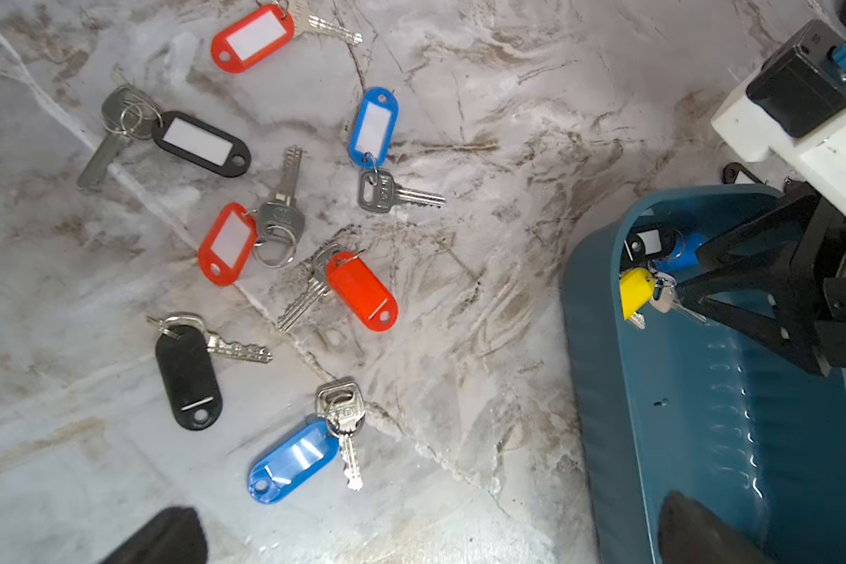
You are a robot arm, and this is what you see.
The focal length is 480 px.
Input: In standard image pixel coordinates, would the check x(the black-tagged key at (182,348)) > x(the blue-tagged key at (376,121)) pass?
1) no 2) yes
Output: 1)
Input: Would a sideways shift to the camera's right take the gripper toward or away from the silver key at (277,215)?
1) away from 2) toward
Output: 1)
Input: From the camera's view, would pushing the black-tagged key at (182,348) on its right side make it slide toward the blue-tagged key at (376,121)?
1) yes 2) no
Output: 2)
